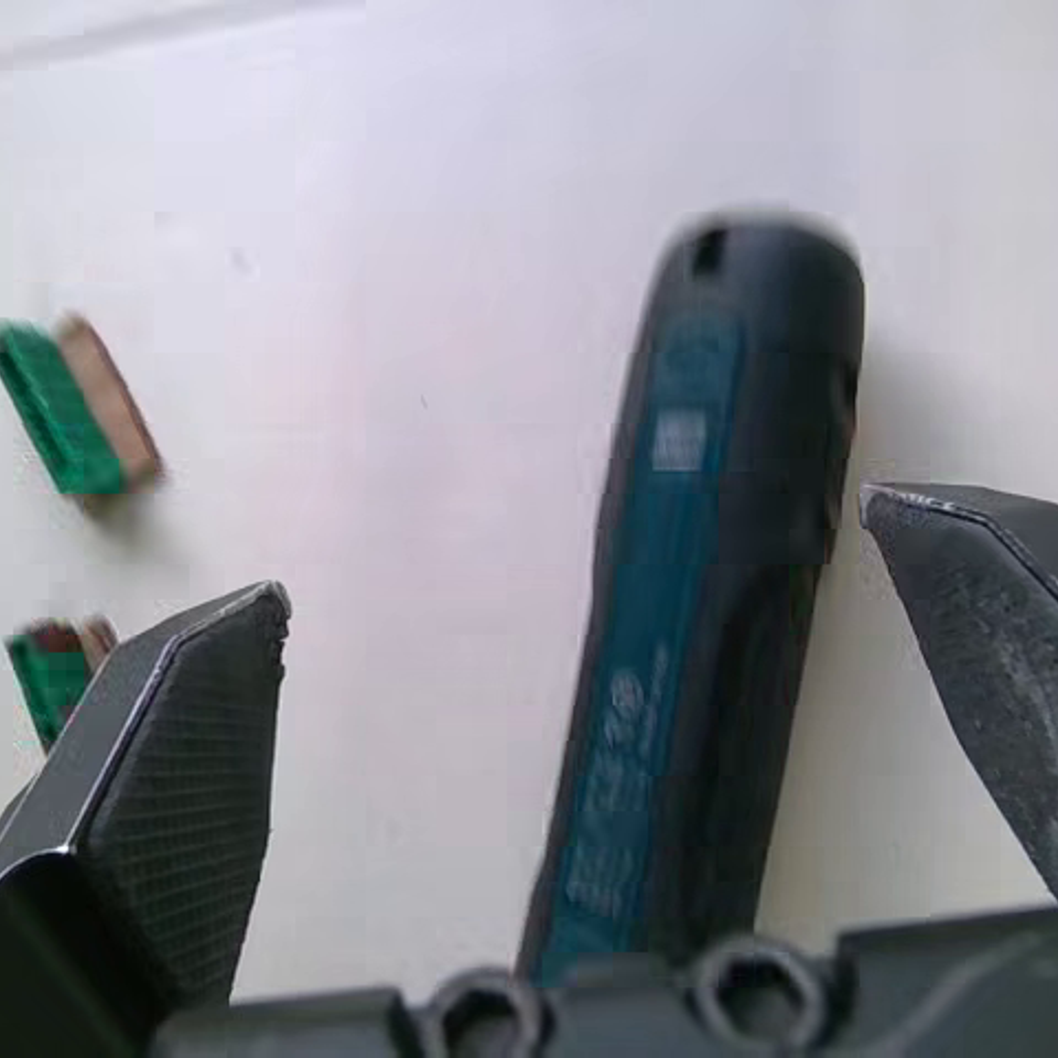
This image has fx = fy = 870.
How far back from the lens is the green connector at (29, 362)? 18.5 centimeters
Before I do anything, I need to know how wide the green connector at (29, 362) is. 1.4 centimeters
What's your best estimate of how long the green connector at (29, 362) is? 4.3 centimeters
